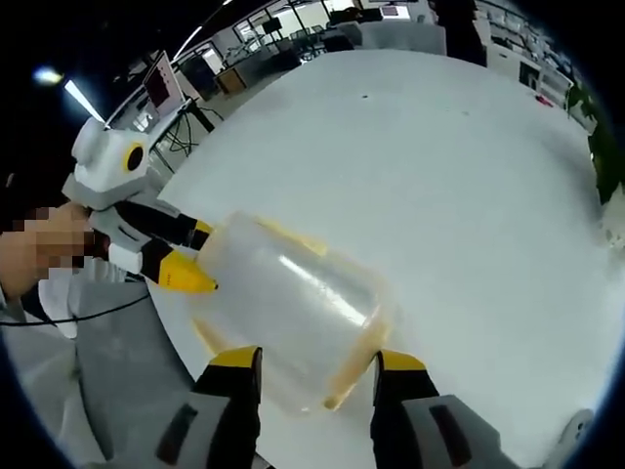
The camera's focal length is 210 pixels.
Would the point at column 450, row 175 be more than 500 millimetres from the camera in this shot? no
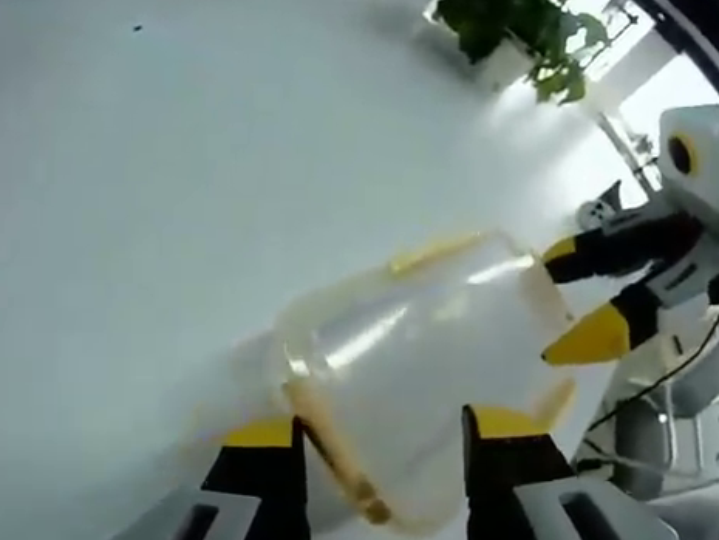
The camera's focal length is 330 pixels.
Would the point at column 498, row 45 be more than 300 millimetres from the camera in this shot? yes
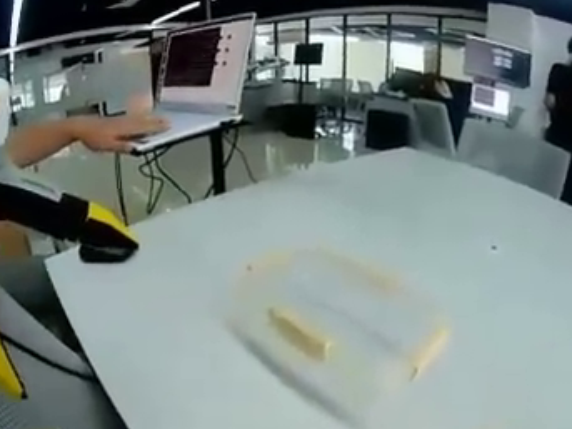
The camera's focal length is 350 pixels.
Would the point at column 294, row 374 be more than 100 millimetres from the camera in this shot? yes
